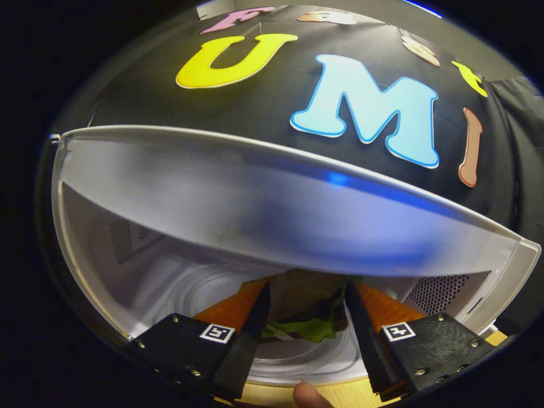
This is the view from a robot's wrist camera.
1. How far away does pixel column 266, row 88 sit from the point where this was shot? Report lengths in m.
0.33
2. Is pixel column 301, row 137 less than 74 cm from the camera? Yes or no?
Yes
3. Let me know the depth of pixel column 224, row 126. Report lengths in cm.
35
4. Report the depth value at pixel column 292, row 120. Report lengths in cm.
33
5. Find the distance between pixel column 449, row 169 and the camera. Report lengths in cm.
29
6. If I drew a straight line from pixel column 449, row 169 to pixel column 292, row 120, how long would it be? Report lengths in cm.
41
